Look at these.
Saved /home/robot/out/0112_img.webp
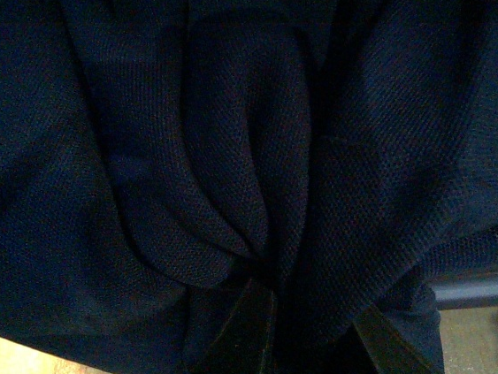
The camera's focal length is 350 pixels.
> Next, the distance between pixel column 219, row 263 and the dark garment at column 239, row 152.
2.9 cm.
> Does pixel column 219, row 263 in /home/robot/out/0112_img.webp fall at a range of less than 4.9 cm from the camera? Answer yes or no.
No.
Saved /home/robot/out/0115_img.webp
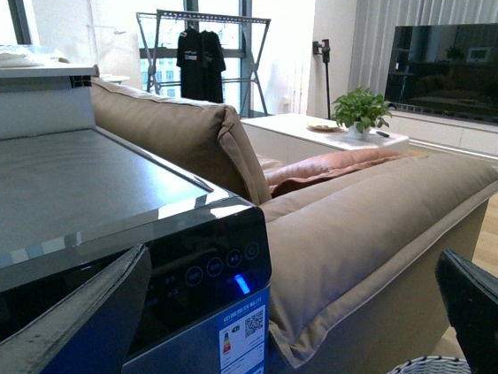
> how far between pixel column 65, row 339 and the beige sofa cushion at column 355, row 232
59.6 cm.
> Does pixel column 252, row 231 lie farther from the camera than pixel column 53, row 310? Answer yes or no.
Yes.
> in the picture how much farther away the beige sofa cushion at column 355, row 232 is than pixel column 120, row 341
53.1 cm.
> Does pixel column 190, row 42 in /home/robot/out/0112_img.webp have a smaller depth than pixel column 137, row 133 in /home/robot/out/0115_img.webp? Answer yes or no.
Yes.
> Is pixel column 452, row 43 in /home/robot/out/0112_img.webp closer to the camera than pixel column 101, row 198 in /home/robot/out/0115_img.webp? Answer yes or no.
Yes.
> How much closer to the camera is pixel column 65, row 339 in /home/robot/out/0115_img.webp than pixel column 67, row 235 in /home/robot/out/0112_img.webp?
2.0 cm.
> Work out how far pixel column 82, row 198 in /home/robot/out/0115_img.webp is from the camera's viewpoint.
38.7 cm.
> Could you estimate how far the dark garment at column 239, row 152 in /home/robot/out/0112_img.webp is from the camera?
7.5 cm.
